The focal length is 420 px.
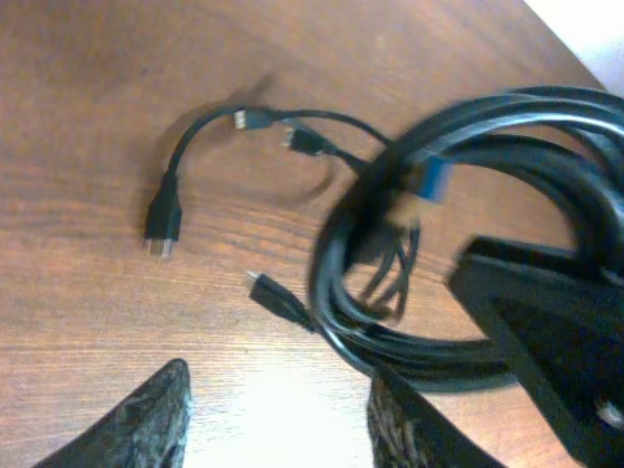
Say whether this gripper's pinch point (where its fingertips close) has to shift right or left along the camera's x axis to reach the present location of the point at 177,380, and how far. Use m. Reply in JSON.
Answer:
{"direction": "left", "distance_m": 0.020}

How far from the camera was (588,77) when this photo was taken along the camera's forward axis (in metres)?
0.799

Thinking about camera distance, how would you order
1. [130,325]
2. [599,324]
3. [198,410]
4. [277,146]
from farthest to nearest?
[277,146], [198,410], [130,325], [599,324]

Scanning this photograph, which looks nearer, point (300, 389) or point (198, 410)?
point (198, 410)

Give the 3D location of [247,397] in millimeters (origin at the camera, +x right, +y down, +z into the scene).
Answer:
(-47, 118, 303)

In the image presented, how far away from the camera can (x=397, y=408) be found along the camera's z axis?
0.077 meters

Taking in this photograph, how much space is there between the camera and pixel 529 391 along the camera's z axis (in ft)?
0.487

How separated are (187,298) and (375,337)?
156 millimetres

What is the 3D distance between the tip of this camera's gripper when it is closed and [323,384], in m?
0.272

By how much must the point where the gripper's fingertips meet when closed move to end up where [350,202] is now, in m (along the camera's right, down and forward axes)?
(0.017, -0.043, 0.029)

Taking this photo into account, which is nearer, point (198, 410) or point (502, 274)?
point (502, 274)

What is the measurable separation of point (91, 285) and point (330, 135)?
0.224 metres

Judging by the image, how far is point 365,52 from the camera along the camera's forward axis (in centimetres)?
39.7

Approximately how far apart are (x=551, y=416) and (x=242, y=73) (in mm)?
276

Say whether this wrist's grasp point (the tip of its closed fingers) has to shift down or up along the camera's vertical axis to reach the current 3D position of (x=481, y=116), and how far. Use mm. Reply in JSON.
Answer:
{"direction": "up", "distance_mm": 66}

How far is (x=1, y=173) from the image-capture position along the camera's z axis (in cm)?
21.0

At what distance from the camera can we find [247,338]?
305mm

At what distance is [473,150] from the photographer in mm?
124

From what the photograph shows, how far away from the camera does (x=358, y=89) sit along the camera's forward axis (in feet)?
1.277

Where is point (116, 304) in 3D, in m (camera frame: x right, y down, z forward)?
(-0.117, 0.042, 0.245)

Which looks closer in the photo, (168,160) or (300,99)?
(168,160)

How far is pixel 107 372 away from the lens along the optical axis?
0.791ft

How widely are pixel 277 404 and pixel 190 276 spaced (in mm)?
124

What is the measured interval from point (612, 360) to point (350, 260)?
8.4 cm

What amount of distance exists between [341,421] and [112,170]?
273 mm

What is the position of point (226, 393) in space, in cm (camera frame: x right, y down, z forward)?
(-6.0, 11.2, 29.2)

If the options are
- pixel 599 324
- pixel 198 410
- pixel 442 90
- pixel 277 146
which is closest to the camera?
pixel 599 324
